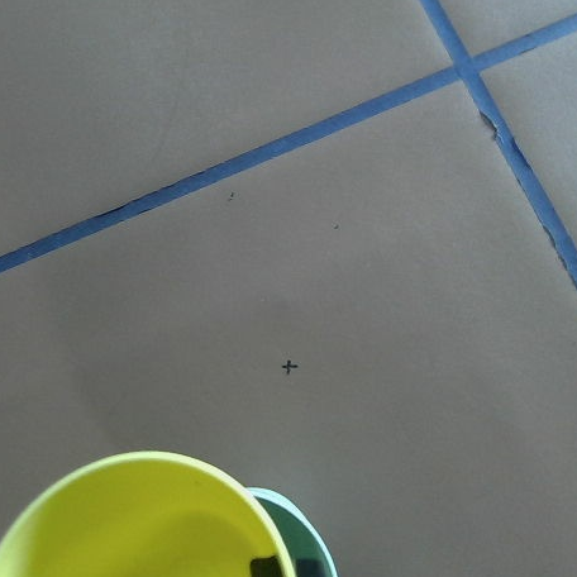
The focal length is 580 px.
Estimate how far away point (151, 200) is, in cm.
35.5
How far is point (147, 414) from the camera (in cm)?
33.0
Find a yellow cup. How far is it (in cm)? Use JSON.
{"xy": [138, 518], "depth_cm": 20.0}
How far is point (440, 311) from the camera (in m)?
0.323
